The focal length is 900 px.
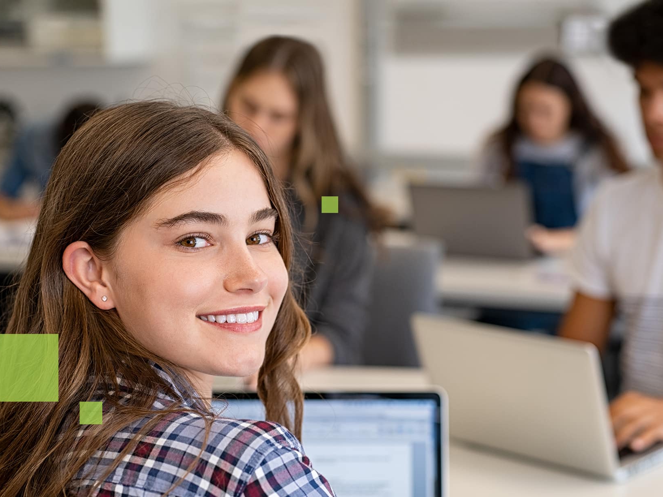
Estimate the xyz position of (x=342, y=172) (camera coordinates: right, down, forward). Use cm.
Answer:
(2, -16, 195)

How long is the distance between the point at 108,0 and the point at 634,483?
4.66m

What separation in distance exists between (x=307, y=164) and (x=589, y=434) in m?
0.85

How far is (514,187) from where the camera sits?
111 inches

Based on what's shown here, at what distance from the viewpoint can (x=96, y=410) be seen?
713mm

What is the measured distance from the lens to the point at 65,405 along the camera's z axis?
0.73 m

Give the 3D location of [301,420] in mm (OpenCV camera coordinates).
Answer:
(-32, 182, 951)

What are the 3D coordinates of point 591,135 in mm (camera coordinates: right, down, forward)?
(1055, -459, 3696)

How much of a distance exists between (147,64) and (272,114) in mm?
3937

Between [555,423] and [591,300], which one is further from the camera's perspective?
[591,300]

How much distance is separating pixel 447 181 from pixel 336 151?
3207mm

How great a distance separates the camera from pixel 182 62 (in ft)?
17.9

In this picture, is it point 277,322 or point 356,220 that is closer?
point 277,322

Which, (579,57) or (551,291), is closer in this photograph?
(551,291)

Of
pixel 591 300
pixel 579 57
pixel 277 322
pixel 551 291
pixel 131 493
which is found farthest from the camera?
pixel 579 57

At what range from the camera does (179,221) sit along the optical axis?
72 cm

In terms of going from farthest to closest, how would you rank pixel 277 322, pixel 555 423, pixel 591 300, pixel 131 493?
pixel 591 300 → pixel 555 423 → pixel 277 322 → pixel 131 493

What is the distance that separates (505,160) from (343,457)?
2.89m

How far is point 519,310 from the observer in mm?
2863

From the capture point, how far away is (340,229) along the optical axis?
6.43 ft

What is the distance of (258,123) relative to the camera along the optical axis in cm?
177

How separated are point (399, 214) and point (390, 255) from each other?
1.77 metres

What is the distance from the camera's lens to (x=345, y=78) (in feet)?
17.1
